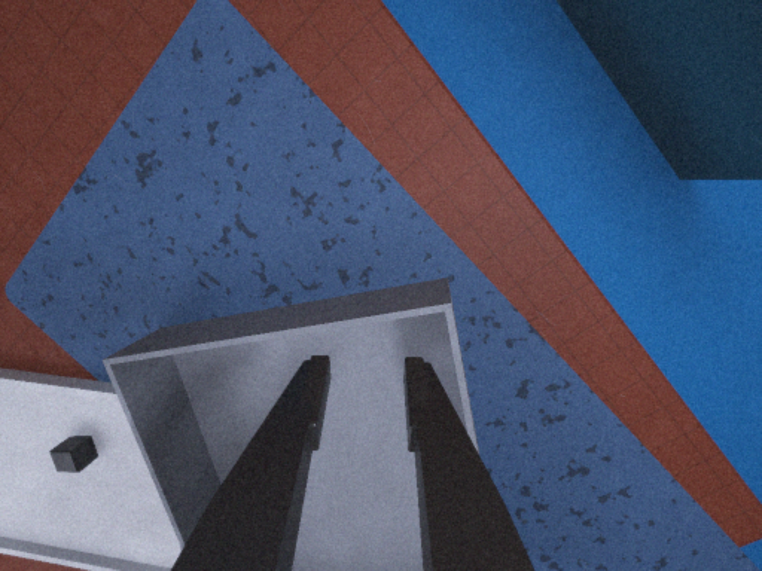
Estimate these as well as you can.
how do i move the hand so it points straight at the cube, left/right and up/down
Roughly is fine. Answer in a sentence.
Centering the claw on the cube means moving it 202 mm left and 131 mm down.
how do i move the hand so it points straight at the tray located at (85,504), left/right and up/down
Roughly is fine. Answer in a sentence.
Centering the claw on the tray located at (85,504) means moving it 221 mm left and 194 mm down.
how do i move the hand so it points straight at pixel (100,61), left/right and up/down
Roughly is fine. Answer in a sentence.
Centering the claw on pixel (100,61) means moving it 147 mm left and 100 mm up.
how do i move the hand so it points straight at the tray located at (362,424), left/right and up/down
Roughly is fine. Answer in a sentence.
Centering the claw on the tray located at (362,424) means moving it 7 mm left and 99 mm down.
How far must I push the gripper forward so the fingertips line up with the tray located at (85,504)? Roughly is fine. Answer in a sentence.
The approach depth from the fingertips to the tray located at (85,504) is about 66 mm.
